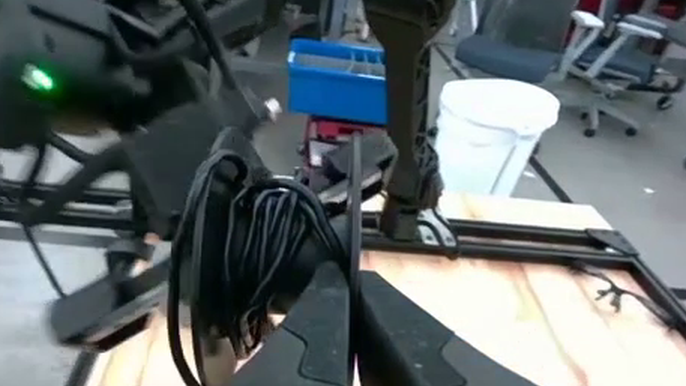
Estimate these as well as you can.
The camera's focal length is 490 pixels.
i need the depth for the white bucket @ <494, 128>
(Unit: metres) 1.781
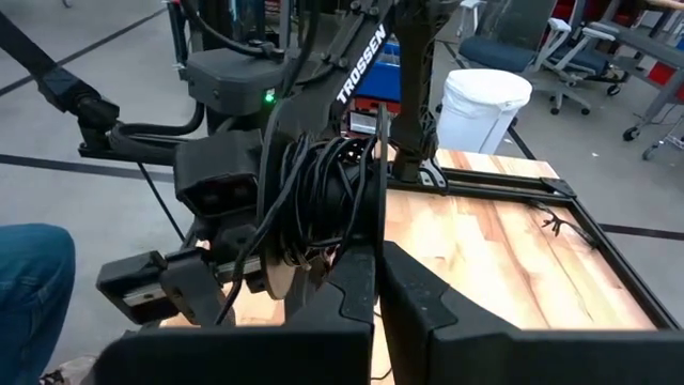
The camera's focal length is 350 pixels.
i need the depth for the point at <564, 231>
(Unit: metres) 0.676
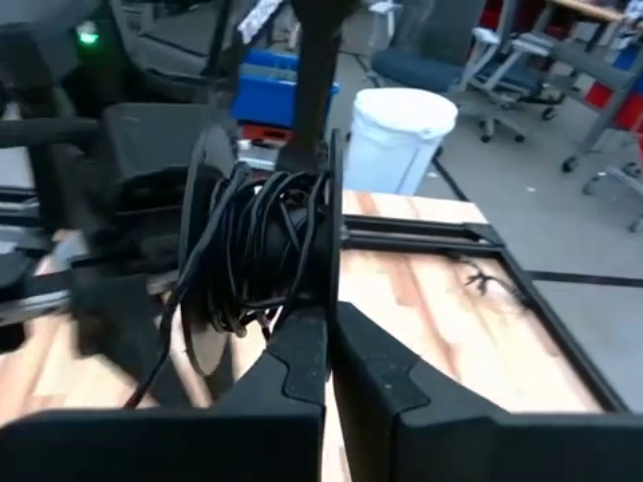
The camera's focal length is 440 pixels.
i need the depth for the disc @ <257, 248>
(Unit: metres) 0.125
